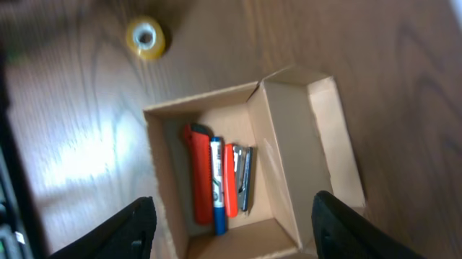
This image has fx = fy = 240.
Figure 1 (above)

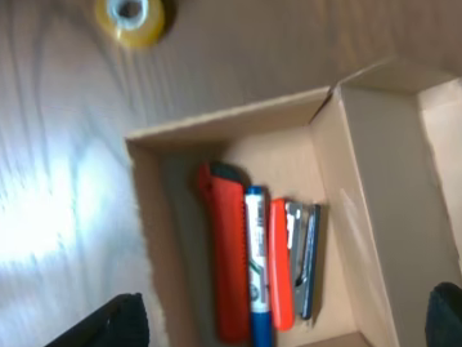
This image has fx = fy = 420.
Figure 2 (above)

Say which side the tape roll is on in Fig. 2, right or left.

left

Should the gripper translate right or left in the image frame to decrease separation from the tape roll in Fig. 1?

left

